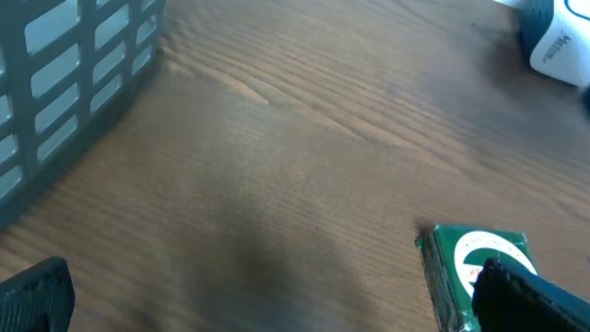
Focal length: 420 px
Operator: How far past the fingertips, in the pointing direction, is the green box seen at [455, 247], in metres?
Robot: about 0.121 metres
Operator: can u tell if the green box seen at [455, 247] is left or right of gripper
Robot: right
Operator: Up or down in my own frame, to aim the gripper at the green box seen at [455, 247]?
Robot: down
